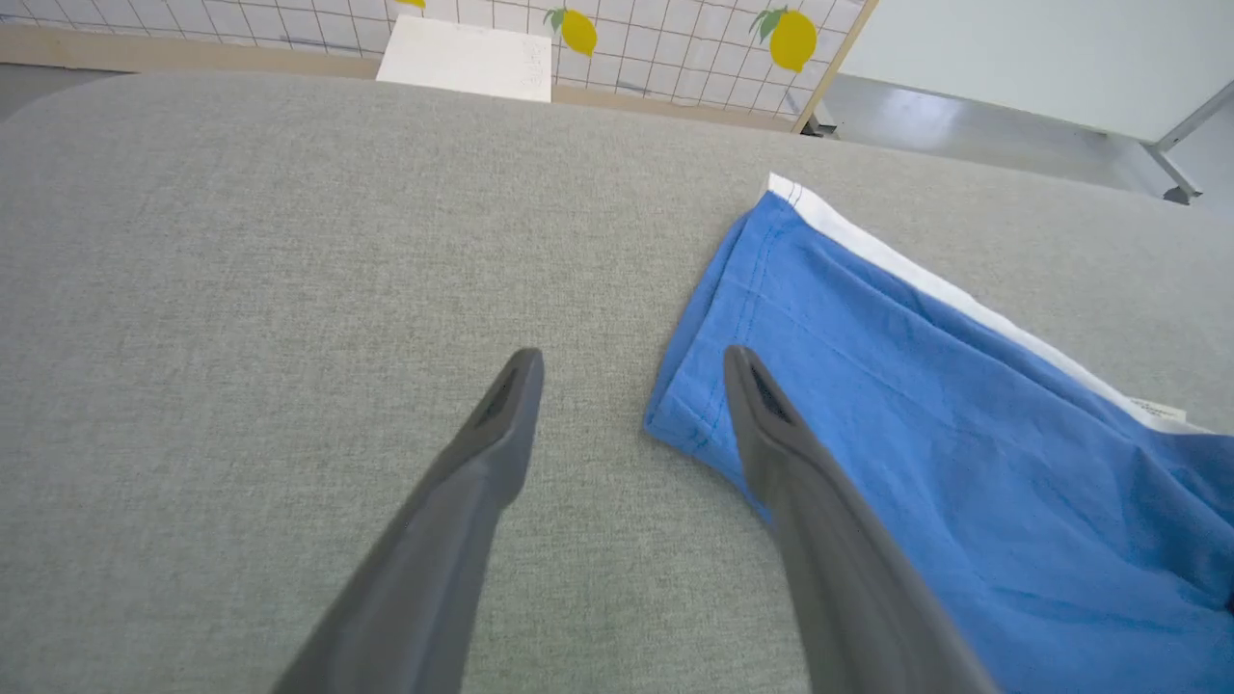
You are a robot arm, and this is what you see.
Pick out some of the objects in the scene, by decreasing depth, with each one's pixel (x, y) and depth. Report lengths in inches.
white table: [419, 51], 24.6 in
blue cloth: [1075, 544], 6.5 in

